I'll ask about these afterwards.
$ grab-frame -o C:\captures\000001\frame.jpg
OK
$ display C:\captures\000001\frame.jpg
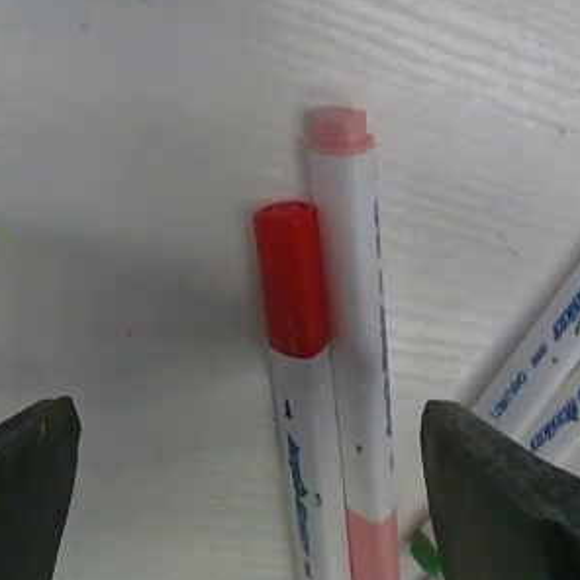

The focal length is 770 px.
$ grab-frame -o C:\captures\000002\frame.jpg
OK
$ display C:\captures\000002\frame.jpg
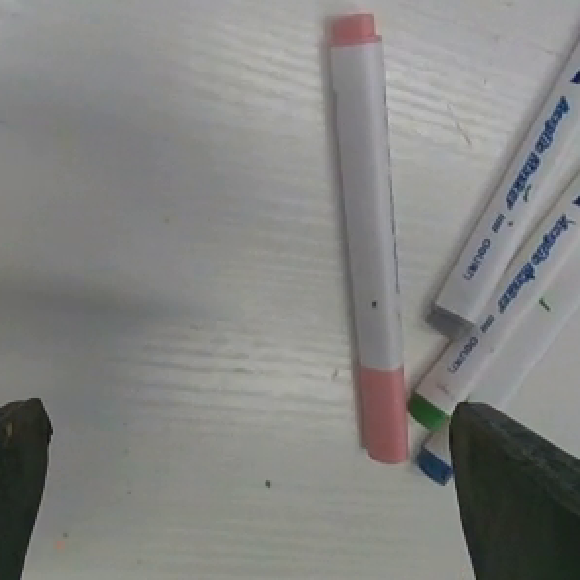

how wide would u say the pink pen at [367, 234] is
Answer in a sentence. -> From the image, the width of the pink pen at [367, 234] is estimated at 13mm.
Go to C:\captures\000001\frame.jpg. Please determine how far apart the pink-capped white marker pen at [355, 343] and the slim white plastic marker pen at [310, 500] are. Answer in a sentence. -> The pink-capped white marker pen at [355, 343] and the slim white plastic marker pen at [310, 500] are 41mm apart.
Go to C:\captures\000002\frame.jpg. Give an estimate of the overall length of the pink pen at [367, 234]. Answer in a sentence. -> At its longest, the pink pen at [367, 234] measures roughly 122mm.
